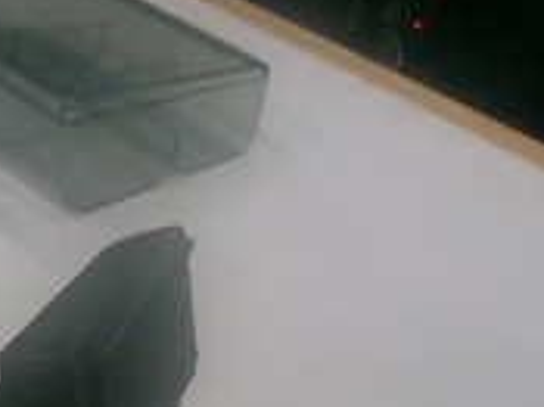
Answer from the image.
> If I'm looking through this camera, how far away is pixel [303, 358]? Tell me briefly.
24.5 centimeters or so.
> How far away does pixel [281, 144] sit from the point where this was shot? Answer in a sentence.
I'd estimate 39.5 centimeters.
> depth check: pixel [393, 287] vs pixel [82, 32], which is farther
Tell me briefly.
Probably pixel [82, 32].
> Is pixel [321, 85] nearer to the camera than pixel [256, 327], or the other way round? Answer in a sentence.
I'd say pixel [256, 327].
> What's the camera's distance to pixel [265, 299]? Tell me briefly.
27.1 centimeters, roughly.
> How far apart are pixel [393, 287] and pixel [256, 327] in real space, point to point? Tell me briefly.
~7.1 centimeters
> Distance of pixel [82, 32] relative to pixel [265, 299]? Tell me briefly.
16.9 centimeters or so.
